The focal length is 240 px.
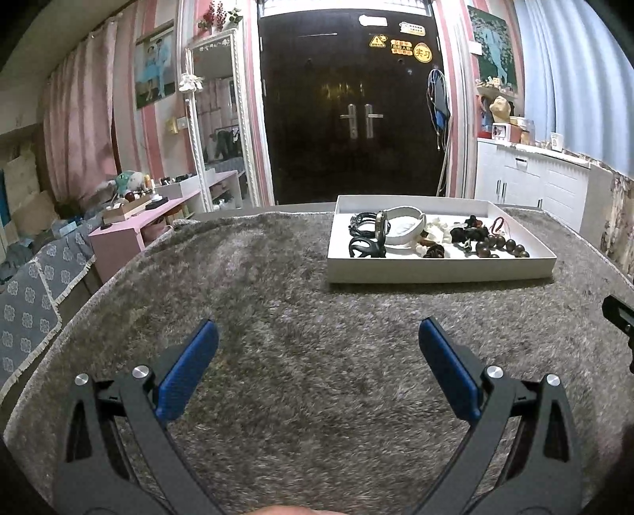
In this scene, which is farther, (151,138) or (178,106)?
(151,138)

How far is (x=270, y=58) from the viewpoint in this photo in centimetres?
140.7

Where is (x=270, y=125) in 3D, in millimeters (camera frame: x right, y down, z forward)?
(-350, -976, 1678)

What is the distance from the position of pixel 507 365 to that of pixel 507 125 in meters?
1.59

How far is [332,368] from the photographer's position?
176mm

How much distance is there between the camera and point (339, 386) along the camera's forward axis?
0.526 ft

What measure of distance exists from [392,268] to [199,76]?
1.84 m

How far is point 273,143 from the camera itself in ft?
5.72

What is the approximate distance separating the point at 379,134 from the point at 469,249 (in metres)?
1.65

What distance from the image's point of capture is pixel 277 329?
0.22 m

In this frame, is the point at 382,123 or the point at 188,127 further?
the point at 382,123

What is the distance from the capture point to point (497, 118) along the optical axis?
1.14 m

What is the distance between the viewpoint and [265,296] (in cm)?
26.3

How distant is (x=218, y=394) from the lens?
6.10 inches

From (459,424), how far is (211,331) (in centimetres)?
16.7

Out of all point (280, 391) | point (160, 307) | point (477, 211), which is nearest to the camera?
point (280, 391)

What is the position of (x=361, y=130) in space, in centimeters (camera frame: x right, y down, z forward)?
(34.0, -92.5, 166.7)
